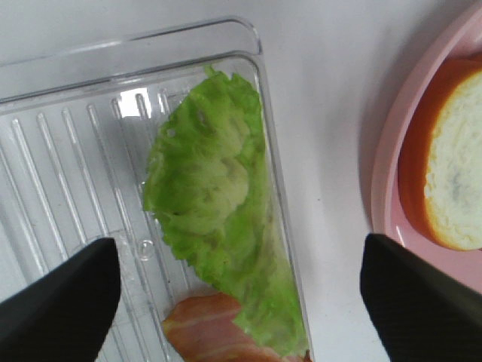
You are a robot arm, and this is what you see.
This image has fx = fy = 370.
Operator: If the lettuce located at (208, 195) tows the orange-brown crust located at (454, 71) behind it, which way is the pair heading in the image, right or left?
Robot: left
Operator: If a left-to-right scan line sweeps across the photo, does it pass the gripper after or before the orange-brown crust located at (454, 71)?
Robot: before
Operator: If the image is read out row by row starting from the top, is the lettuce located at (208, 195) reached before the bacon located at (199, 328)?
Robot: yes
